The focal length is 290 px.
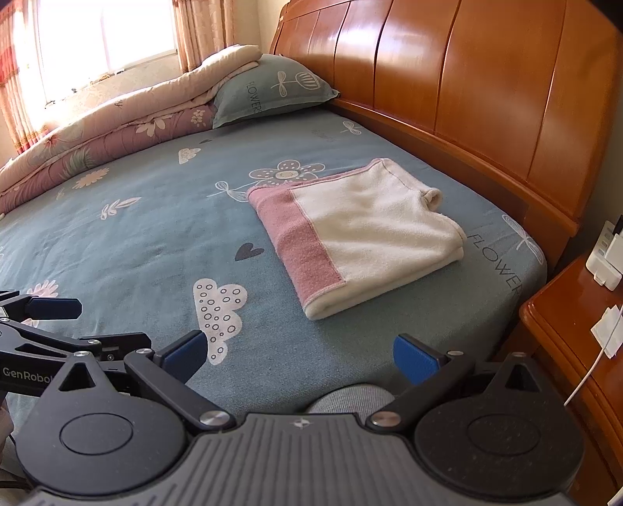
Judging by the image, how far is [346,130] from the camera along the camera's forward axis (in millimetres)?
787

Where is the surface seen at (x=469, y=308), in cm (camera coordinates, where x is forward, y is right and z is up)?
(30.6, 20.0, -4.8)

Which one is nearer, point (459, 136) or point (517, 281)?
point (517, 281)

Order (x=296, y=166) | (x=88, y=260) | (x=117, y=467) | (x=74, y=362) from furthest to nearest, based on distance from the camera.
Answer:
1. (x=296, y=166)
2. (x=88, y=260)
3. (x=74, y=362)
4. (x=117, y=467)

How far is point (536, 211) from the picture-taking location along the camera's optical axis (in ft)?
1.198

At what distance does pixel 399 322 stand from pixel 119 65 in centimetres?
285.6

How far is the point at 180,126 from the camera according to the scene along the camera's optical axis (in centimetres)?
90.3

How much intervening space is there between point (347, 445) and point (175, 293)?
0.364 meters

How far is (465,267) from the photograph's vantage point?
0.347m

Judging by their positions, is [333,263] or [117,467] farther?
[333,263]

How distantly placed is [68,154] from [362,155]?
1.071 meters

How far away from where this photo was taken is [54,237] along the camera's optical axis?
521 millimetres

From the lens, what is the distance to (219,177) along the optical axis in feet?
2.004

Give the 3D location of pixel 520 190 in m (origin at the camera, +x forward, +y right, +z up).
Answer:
(0.375, 0.366, 0.129)

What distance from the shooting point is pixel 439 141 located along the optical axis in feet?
1.739

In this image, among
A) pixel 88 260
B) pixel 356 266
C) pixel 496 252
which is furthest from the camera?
pixel 88 260

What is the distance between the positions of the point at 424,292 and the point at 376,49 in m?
0.713

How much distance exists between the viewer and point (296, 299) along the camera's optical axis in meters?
0.339

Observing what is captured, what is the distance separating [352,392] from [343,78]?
949mm

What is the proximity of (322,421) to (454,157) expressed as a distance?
1.966 feet

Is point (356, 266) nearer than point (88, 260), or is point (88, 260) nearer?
point (356, 266)

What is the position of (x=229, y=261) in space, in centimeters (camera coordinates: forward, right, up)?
(39.9, -10.0, 0.9)

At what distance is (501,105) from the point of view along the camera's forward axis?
36.6 cm
